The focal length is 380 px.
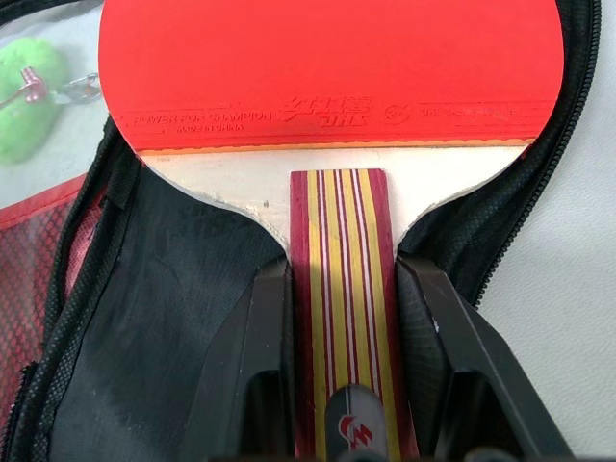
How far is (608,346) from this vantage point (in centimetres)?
10.3

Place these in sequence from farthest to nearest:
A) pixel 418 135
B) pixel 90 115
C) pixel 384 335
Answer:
1. pixel 90 115
2. pixel 418 135
3. pixel 384 335

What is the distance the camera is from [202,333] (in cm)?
12.6

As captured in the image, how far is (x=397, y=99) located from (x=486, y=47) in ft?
0.11

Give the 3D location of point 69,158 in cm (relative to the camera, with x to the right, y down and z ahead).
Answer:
(-12.2, -3.8, 19.6)

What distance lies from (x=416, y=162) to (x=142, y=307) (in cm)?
10.4

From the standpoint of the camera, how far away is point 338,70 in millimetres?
113

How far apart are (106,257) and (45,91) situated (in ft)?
0.47

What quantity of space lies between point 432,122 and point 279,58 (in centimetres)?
5.0

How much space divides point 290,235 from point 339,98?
46 mm

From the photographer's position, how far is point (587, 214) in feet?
0.38

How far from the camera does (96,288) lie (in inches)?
5.56

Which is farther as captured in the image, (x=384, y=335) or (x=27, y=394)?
(x=27, y=394)

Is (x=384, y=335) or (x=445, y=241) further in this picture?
(x=445, y=241)

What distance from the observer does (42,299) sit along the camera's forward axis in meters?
0.15

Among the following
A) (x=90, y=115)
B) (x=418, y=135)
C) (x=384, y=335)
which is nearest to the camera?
(x=384, y=335)

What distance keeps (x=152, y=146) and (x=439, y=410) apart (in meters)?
0.10

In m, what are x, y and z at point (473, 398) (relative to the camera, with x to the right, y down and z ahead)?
(0.027, 0.027, 0.060)

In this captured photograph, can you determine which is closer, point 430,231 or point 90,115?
point 430,231

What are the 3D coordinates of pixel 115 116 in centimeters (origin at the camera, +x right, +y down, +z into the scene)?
(-5.6, -3.4, 11.3)

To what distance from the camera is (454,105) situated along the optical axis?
10.9cm

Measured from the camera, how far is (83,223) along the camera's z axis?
0.15 m

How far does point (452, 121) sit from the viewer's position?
108mm
